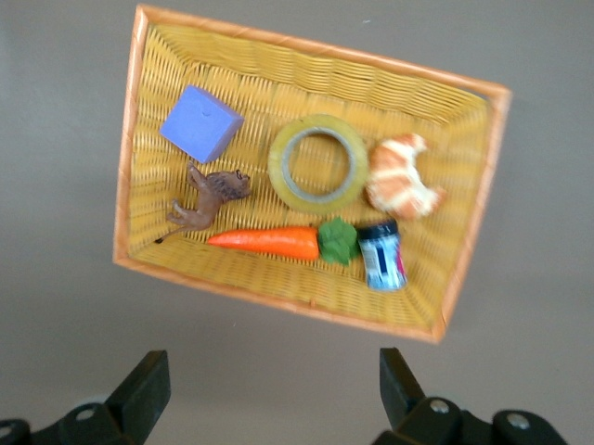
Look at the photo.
the surface at x=18, y=288 vs the surface at x=515, y=175 farther:
surface at x=18, y=288
closest between the surface at x=49, y=223 and the surface at x=223, y=64:
surface at x=223, y=64
the surface at x=303, y=245 depth value (meters):
0.43
the surface at x=441, y=355 distance from viewpoint (meters):
0.48
the surface at x=236, y=205 z-depth (meters):
0.46
the surface at x=223, y=64 → the surface at x=18, y=288 length (meters):
0.42
